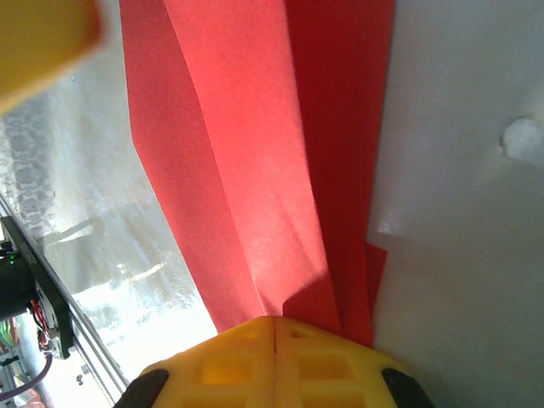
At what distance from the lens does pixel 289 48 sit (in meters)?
0.068

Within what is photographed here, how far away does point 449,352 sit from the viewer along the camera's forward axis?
0.202 ft

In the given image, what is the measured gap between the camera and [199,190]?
0.344ft

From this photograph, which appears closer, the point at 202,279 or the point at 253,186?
the point at 253,186

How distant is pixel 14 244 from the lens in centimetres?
36.9

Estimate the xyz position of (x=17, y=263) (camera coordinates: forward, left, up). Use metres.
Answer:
(0.334, 0.258, -0.057)

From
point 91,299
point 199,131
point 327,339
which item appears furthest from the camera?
point 91,299

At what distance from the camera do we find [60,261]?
0.266 m

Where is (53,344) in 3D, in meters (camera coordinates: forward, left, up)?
(0.326, 0.216, -0.135)

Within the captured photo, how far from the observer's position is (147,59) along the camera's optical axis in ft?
0.351

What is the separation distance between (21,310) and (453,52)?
421 mm

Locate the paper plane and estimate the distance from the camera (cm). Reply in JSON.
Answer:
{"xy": [255, 171], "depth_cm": 8.4}

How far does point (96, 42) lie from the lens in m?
0.048

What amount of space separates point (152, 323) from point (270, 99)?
13.0 centimetres

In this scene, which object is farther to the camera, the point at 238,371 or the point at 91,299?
the point at 91,299

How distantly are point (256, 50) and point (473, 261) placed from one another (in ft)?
0.198

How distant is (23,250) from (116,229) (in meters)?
0.268

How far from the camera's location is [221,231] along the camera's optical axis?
102mm
